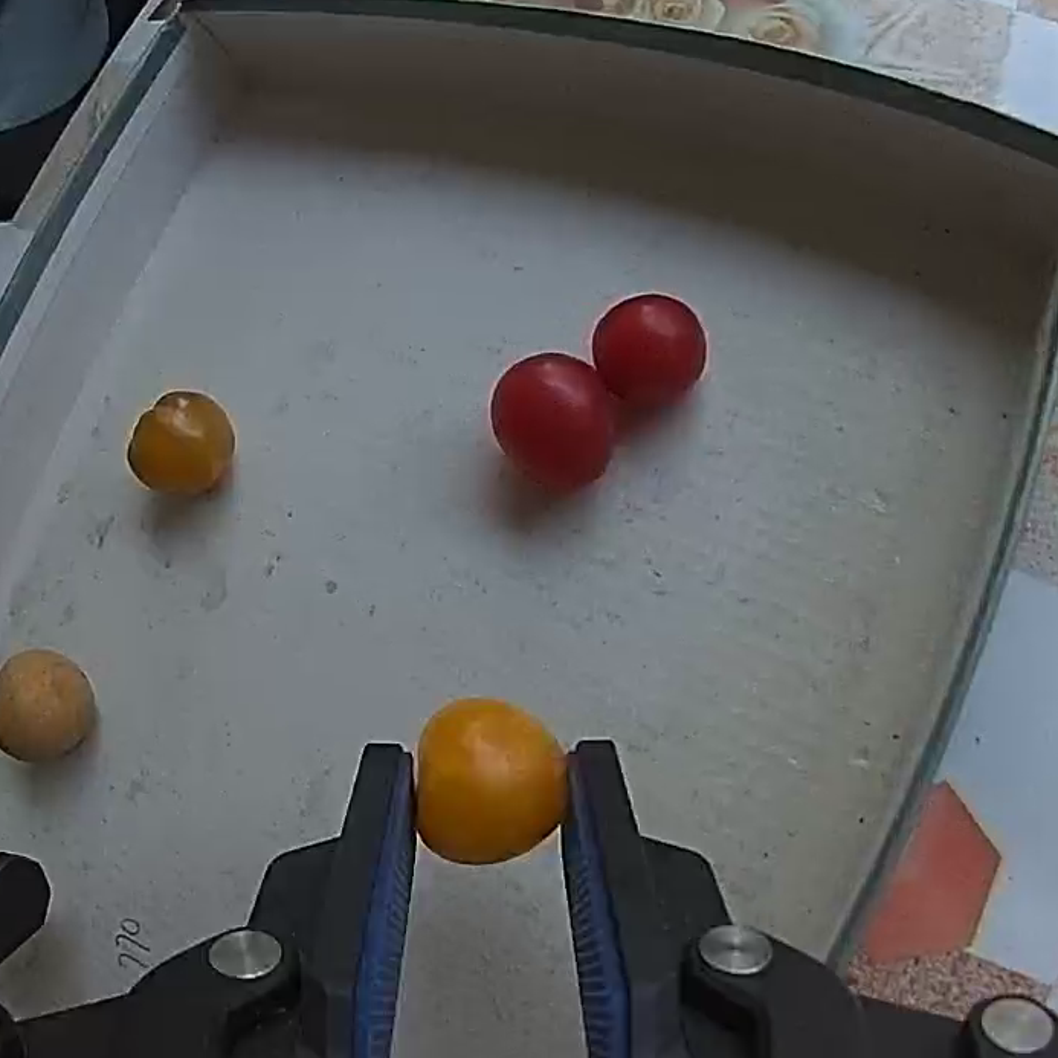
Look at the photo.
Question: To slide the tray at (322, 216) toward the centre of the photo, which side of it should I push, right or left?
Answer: left

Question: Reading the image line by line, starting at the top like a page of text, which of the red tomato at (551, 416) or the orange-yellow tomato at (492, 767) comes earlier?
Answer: the red tomato

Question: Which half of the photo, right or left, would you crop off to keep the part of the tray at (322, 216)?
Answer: right

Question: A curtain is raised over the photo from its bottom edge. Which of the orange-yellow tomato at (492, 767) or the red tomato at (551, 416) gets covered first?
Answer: the orange-yellow tomato

